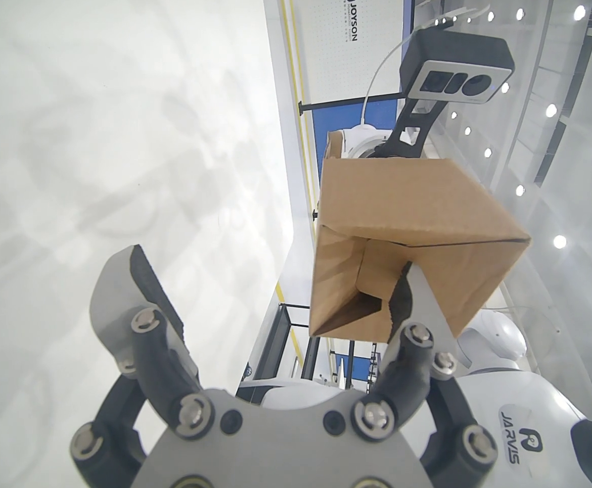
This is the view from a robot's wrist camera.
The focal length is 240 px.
Tell me how far it is between point (x=340, y=455) and the carton @ (x=412, y=217). Use inches. Answer in JSON.
Answer: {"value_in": 3.5}
Tell me how far it is between point (x=283, y=309) and point (x=110, y=167). Use inches. Answer in JSON.
Answer: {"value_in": 92.9}
Tell me how far it is between point (x=195, y=311) and point (x=363, y=19). Use inches. Answer in JSON.
Answer: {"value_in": 117.4}
Tell me how far it is between point (x=259, y=193) and point (x=22, y=281). Use inches. Answer in JSON.
Answer: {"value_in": 15.4}
What's the distance to the carton @ (x=412, y=217) from the camera position, in inches? Answer in JSON.
Answer: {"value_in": 4.2}
